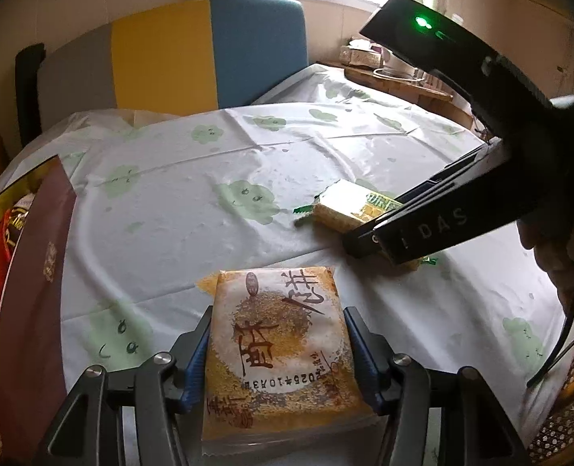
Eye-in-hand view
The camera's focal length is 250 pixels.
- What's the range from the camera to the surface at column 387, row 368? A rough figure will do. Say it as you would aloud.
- three inches
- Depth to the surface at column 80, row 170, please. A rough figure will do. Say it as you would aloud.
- nine inches
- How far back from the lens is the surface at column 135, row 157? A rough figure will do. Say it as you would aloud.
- ten inches
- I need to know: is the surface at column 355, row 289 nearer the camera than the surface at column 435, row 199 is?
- no
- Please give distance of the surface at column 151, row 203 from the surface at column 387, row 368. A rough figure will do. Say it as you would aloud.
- eight inches
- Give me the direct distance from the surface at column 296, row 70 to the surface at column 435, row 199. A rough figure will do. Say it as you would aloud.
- thirty-eight inches
